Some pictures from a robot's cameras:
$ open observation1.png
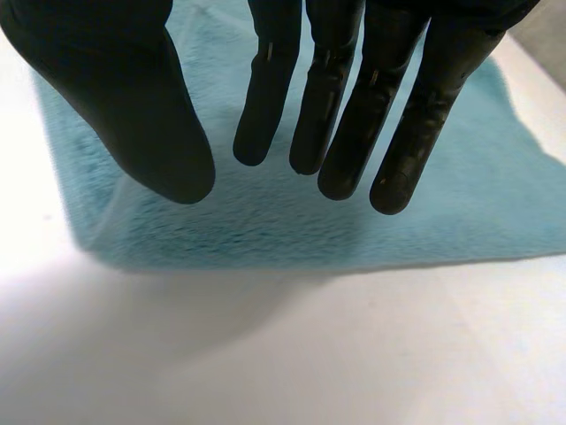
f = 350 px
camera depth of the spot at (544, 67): 57.6 cm
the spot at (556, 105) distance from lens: 51.1 cm
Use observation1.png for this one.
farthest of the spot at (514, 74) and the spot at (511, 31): the spot at (511, 31)
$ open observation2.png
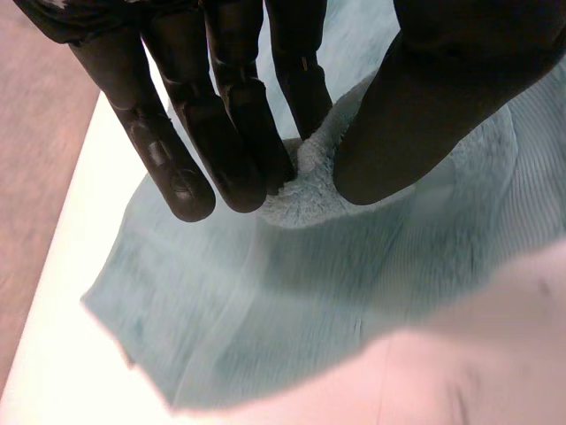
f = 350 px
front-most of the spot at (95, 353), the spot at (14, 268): the spot at (95, 353)
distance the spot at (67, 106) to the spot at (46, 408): 41.9 cm
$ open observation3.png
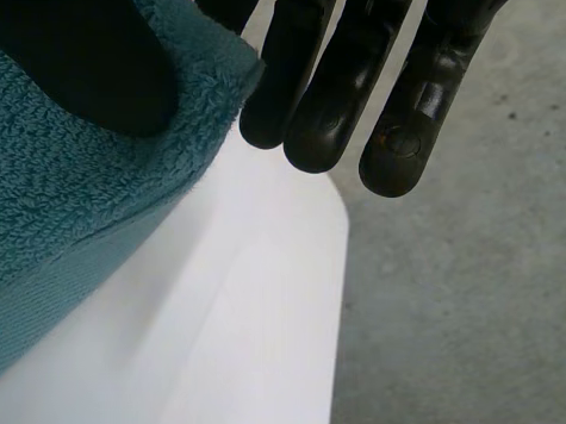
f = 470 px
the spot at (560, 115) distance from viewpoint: 51.6 cm
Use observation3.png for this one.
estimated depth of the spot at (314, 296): 41.4 cm
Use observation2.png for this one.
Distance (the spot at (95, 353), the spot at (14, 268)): 22.7 cm
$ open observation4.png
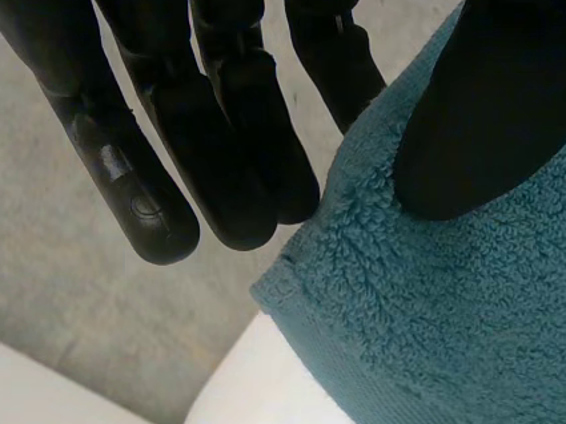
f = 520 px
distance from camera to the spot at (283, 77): 52.6 cm
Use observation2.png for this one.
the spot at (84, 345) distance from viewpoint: 39.0 cm
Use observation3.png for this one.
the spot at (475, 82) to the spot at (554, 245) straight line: 23.0 cm
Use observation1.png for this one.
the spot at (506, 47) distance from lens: 56.0 cm
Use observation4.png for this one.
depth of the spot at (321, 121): 53.8 cm
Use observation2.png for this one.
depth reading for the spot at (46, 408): 39.8 cm
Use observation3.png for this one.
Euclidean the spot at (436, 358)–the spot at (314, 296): 38.4 cm
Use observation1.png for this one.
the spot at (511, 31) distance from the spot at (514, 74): 16.8 cm
